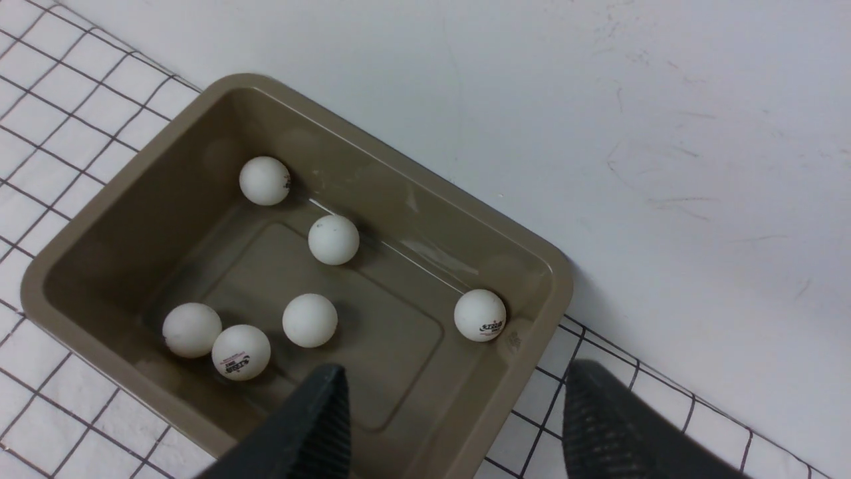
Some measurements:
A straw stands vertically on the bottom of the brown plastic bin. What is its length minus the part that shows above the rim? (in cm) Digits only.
9.1

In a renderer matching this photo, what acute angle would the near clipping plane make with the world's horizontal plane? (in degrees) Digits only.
26

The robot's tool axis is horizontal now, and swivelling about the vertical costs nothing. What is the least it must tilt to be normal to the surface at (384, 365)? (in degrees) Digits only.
89

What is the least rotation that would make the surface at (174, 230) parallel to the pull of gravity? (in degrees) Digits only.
10

